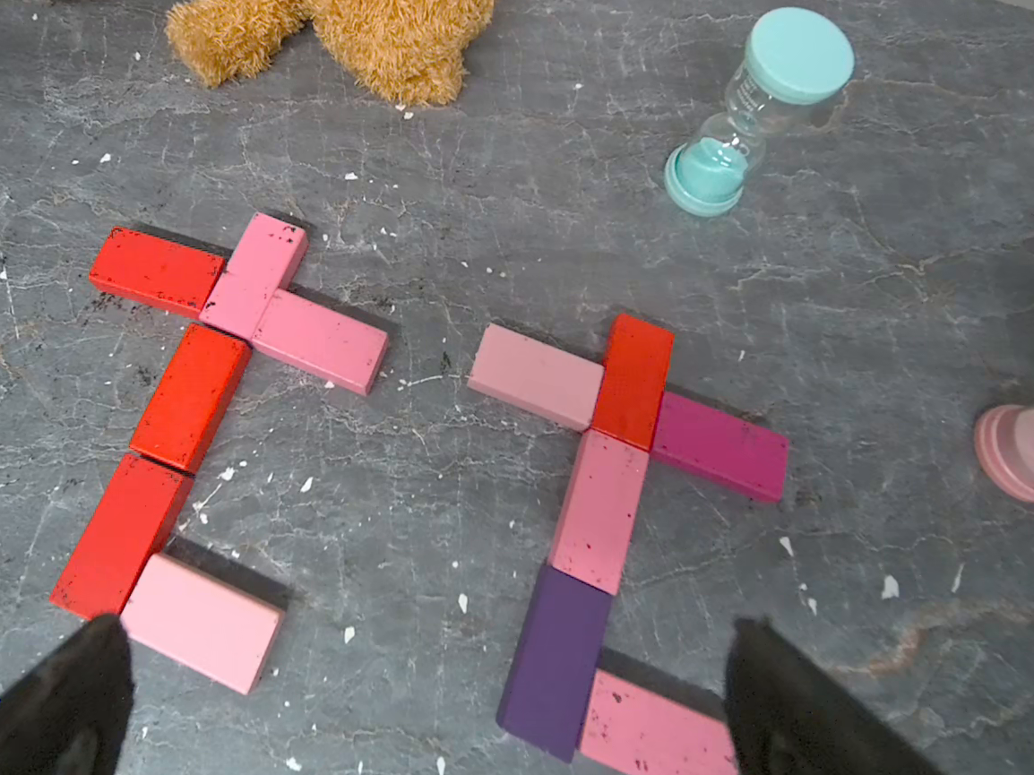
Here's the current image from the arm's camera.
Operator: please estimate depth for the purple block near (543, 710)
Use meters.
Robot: Looks like 0.238m.
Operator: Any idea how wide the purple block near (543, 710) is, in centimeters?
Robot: Maybe 3.2cm.
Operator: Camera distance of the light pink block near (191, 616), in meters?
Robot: Depth: 0.245m.
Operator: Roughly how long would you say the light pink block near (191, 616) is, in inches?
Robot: Around 2.4in, longest side.
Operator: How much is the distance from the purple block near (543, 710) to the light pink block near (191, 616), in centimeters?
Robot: My estimate is 14.5cm.
